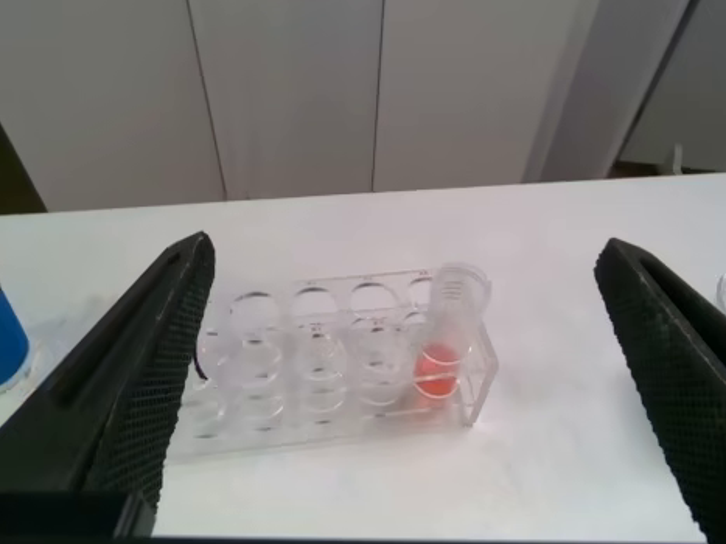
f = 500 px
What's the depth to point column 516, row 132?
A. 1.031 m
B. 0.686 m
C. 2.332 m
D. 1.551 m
A.
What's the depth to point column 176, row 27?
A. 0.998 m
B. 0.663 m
A.
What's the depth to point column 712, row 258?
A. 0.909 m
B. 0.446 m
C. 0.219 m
B.
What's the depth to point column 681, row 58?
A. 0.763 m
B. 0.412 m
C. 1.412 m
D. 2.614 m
C.
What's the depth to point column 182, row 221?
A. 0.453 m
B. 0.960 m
A.
